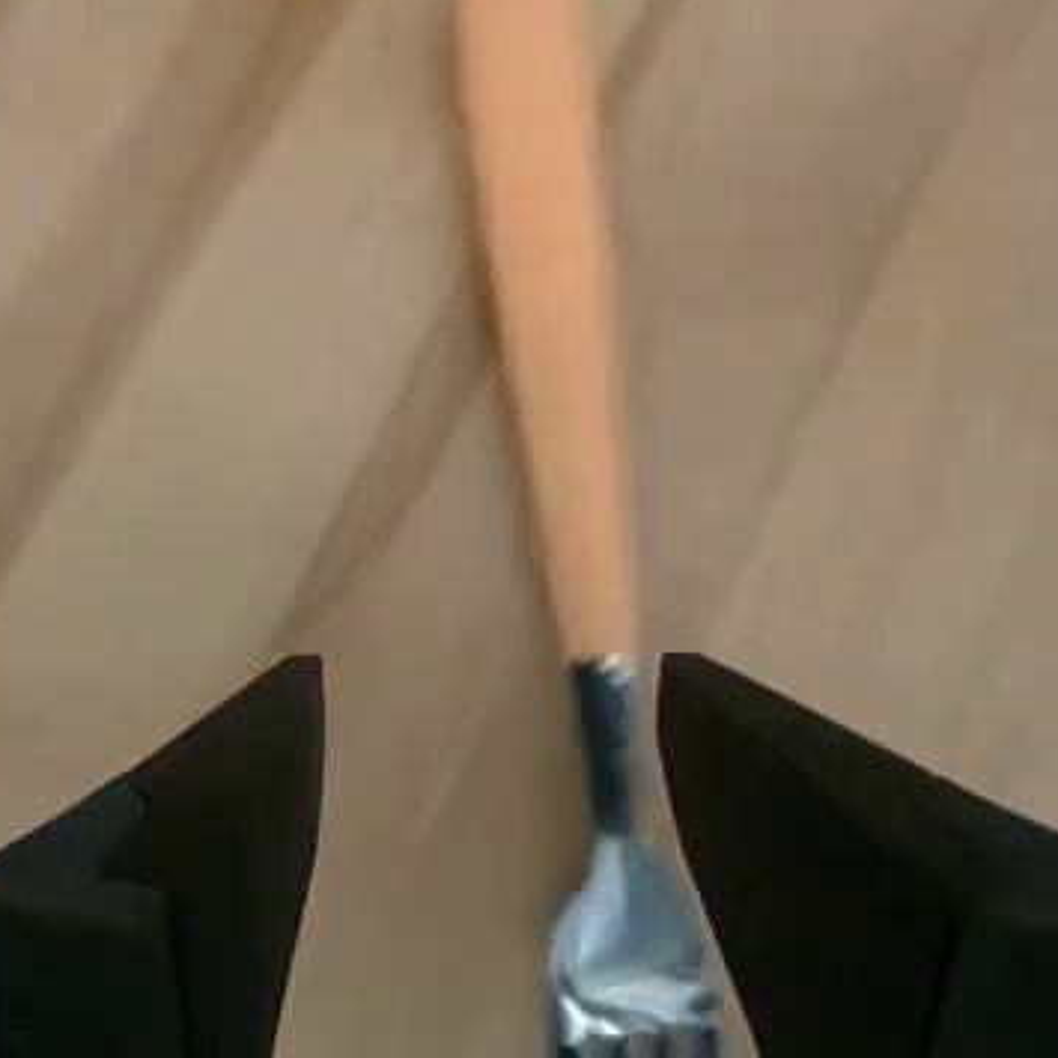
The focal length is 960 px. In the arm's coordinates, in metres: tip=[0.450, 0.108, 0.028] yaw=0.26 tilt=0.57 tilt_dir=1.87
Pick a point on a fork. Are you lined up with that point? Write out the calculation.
Fork: at (564, 496)
Spot straight below the gripper: (474, 698)
Error right in the image ~ 0.013 m
Error up in the image ~ 0.029 m
Image right, in the arm's axes = (cos(yaw), sin(yaw)) = (cos(0.26), sin(0.26)) = (0.966, 0.257)
Image up, in the arm's axes = (-sin(yaw), cos(yaw)) = (-0.257, 0.966)
Move = error right * image right + error up * image up = 0.013 * (0.966, 0.257) + 0.029 * (-0.257, 0.966) = (0.005, 0.031) m
Goal = tip + move = (0.450, 0.108) + (0.005, 0.031) = (0.455, 0.139) m
Length of the move = sqrt(0.005**2 + 0.031**2) = 0.031 m
Lined up (within 0.02 m)? 0.031 >= 0.02, so no
